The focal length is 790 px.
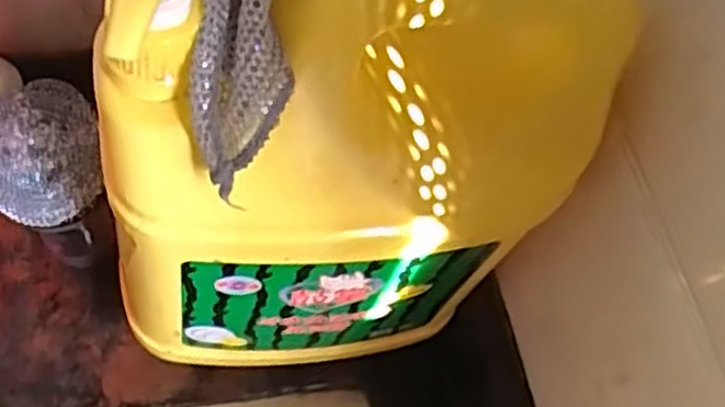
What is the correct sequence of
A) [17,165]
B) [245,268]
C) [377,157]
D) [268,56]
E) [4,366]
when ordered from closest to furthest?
1. [268,56]
2. [377,157]
3. [245,268]
4. [17,165]
5. [4,366]

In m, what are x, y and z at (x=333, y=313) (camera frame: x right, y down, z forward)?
(-0.016, 0.056, 0.405)

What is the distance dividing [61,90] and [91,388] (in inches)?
7.43

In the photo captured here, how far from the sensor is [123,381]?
48.4 cm

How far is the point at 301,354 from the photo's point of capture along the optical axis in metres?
0.47

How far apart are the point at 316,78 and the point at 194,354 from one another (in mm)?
235

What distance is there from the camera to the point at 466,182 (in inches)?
12.52

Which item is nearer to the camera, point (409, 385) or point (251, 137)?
point (251, 137)

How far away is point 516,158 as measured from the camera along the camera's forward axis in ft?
1.06

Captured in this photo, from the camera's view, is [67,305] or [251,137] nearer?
[251,137]

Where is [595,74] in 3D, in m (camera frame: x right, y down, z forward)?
(0.086, -0.049, 0.322)

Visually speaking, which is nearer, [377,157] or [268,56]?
[268,56]

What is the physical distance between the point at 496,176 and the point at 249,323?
0.500 ft

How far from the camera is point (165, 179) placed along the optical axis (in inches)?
11.44

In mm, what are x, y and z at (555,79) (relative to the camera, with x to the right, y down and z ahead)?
(70, -47, 315)

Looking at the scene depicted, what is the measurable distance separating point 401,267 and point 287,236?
0.216 ft

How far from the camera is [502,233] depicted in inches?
14.11

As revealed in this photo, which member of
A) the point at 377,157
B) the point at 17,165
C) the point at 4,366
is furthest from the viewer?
the point at 4,366

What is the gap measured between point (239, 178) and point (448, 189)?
0.270 feet

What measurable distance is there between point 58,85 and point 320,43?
0.782 ft

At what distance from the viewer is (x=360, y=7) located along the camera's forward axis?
273mm

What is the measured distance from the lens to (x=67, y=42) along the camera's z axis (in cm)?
50.5

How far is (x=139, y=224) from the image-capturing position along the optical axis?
11.99 inches
